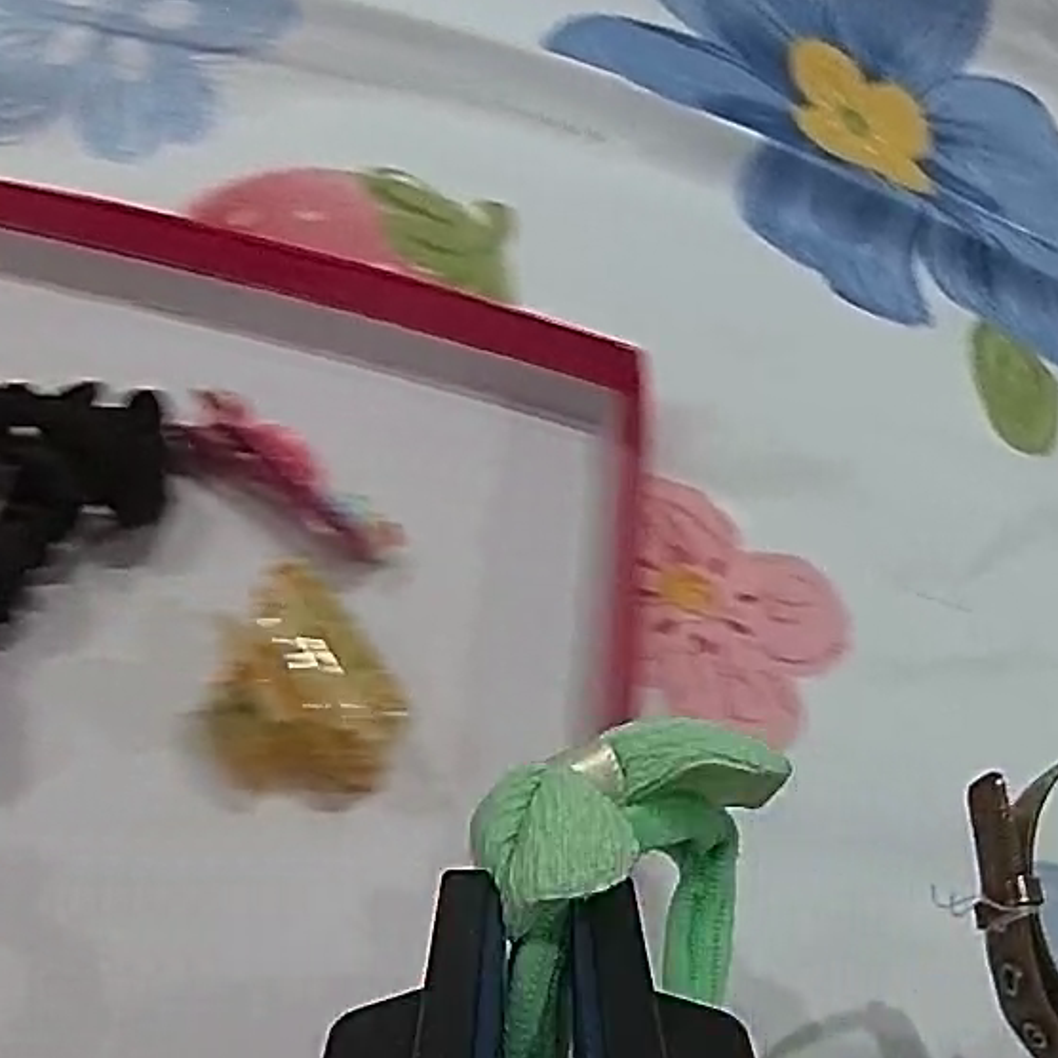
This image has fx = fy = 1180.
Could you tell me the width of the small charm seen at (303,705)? 35 mm.
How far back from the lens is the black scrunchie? 229 mm.
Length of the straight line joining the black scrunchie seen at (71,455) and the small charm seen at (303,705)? 75 mm.
